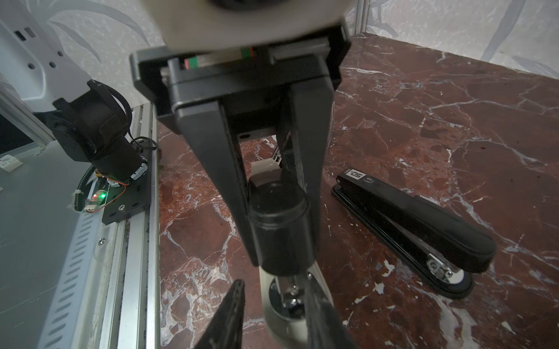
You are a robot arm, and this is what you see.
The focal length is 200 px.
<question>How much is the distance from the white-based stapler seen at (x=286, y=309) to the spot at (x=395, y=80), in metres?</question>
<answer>Roughly 0.505 meters in a straight line.</answer>
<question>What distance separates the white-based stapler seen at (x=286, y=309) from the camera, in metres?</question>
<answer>Depth: 0.092 meters.</answer>
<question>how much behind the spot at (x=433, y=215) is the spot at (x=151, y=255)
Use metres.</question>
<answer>That's about 0.091 meters.</answer>
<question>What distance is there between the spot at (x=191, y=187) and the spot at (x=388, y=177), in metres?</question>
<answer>Close to 0.307 meters.</answer>
